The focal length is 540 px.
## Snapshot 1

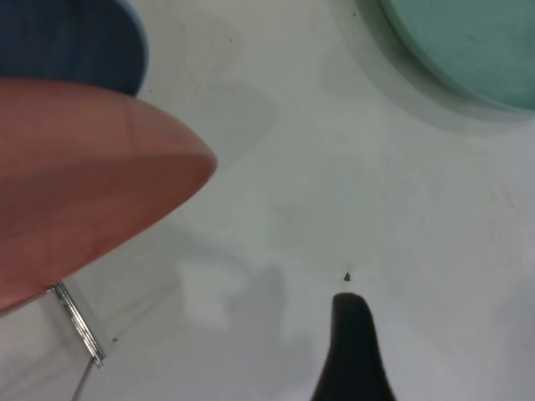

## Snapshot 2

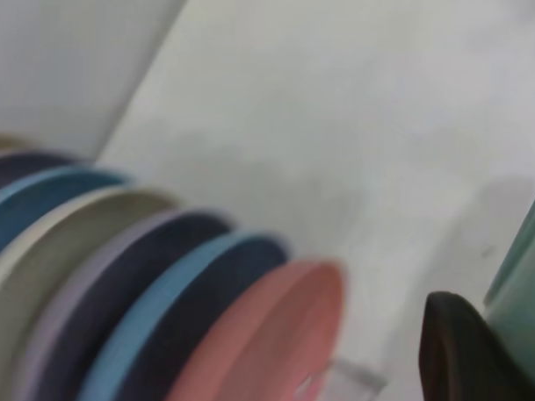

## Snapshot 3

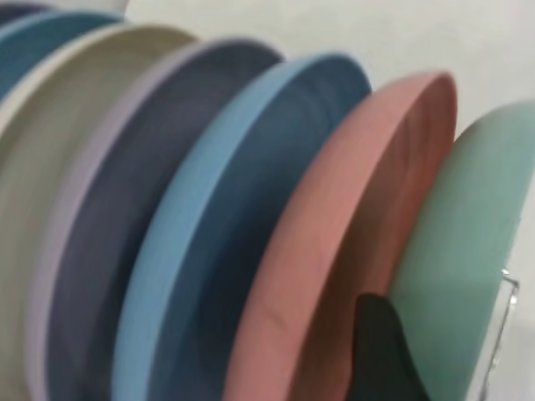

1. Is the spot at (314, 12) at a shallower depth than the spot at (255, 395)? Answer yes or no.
No.
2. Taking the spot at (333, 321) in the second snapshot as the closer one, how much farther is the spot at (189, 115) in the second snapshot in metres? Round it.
0.16 meters.
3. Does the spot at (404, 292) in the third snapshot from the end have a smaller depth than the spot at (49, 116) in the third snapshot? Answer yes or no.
No.
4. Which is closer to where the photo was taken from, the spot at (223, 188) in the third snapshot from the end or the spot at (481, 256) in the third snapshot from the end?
The spot at (223, 188) in the third snapshot from the end.
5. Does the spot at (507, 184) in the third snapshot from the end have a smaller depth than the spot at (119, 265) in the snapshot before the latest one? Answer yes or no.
No.
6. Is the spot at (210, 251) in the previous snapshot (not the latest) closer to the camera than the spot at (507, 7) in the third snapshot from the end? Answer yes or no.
Yes.
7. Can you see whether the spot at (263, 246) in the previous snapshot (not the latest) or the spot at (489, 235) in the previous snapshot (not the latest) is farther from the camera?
The spot at (489, 235) in the previous snapshot (not the latest).
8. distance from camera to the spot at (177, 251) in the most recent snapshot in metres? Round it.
0.14 meters.
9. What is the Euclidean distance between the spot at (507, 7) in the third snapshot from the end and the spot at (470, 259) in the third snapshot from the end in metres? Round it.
0.18 meters.
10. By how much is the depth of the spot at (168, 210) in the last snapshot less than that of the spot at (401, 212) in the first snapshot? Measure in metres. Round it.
0.17 meters.
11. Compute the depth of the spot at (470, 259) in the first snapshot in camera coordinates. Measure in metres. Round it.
0.33 meters.
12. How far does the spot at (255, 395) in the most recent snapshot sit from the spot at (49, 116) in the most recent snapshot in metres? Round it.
0.14 meters.
